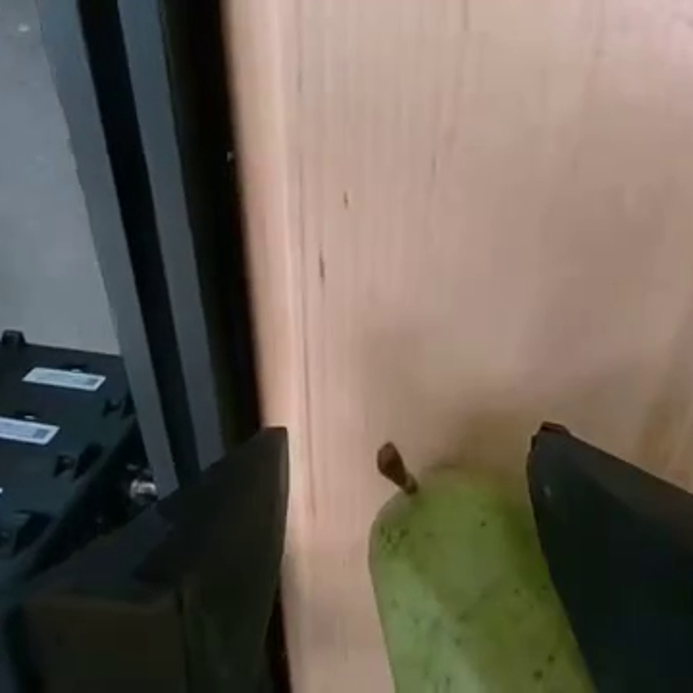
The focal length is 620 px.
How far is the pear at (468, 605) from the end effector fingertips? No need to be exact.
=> about 3 centimeters
